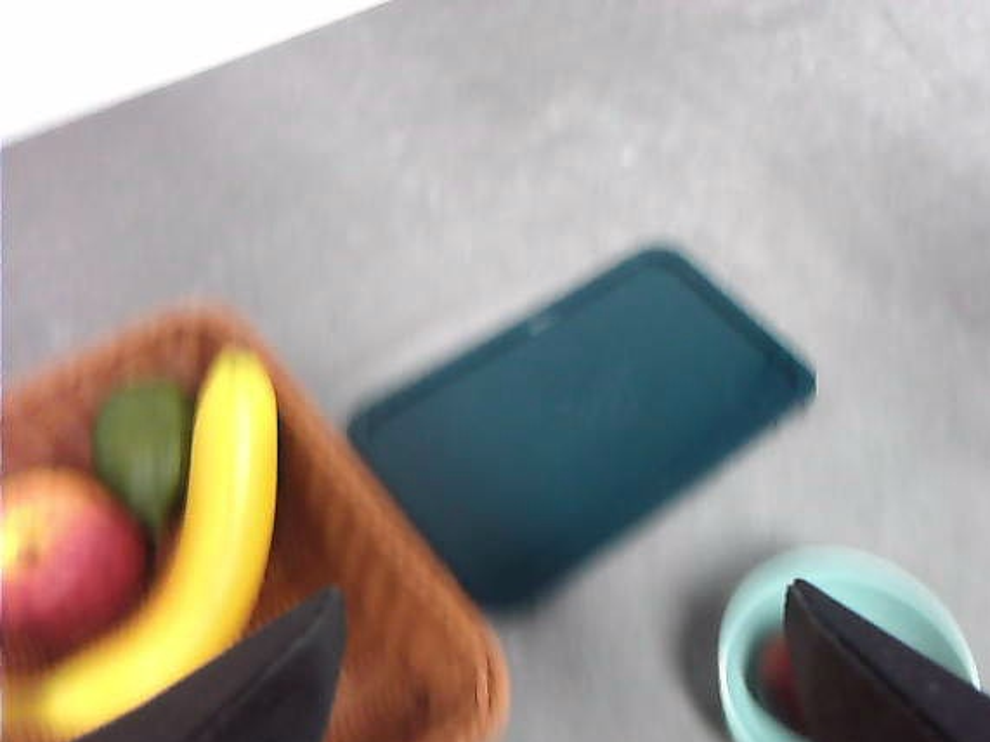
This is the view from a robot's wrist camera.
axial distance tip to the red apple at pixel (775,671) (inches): 8.6
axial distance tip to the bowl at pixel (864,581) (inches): 9.8
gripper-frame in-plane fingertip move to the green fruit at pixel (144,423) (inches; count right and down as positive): (-8.3, 2.7)
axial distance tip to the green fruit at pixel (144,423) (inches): 10.3
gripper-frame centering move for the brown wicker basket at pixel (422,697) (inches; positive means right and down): (-2.8, 7.5)
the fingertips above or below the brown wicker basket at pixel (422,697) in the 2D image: above
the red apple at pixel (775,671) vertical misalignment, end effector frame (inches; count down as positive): 7.3
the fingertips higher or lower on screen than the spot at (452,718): higher
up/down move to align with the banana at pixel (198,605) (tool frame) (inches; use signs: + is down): 5.3
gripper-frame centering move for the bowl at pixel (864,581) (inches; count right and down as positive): (6.0, 6.0)
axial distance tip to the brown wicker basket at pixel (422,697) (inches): 8.1
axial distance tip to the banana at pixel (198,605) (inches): 7.9
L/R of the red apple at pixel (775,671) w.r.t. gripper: right
